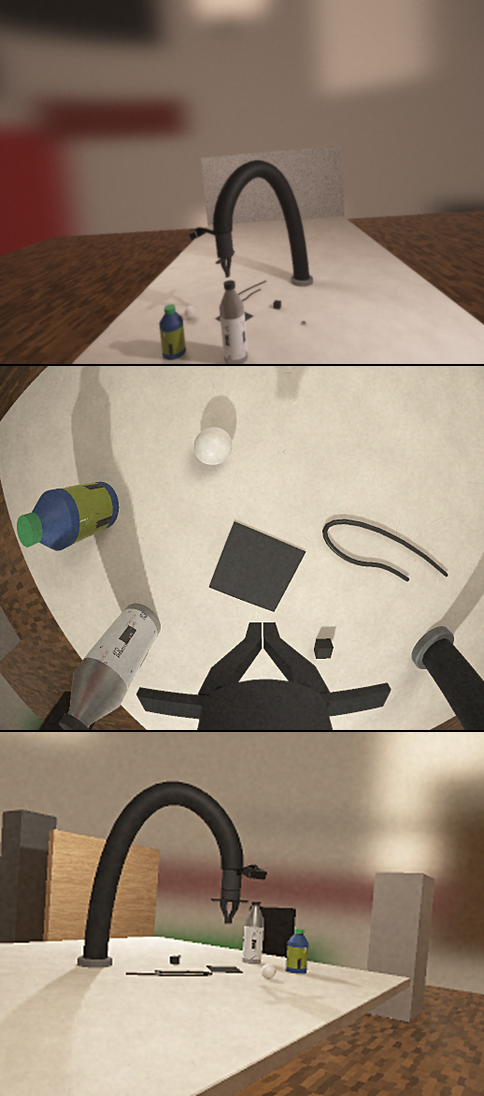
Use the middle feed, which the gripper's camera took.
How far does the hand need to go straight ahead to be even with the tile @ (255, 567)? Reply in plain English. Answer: Around 13.3 cm to go.
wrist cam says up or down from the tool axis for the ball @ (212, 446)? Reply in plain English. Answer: Up from the camera's view.
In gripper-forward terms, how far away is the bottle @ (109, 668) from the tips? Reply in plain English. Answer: Looks like 1.7 cm.
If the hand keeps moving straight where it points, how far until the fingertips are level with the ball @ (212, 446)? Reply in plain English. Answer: 9.3 cm more.
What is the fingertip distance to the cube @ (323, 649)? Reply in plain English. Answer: About 18.9 cm.
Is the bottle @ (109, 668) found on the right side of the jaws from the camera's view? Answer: no
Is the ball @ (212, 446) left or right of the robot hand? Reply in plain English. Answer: Looks like left.
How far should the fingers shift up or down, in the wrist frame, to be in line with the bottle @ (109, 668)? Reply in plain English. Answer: 7.8 cm down.
